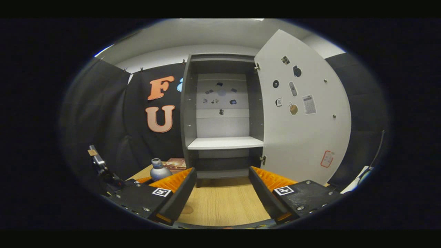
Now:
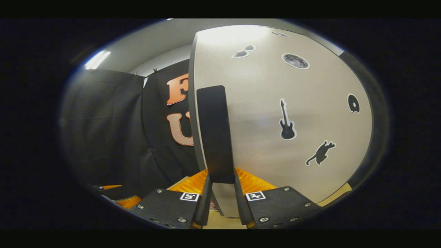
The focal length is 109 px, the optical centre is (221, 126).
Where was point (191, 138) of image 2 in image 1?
[163, 126]
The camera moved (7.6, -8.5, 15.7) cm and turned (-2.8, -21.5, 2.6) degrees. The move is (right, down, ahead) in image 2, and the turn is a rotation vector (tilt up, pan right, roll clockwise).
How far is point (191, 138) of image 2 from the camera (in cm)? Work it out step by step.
Same point in image 1: (163, 126)
Lens distortion: too large to triangulate
Estimated depth ≈ 65.5 cm
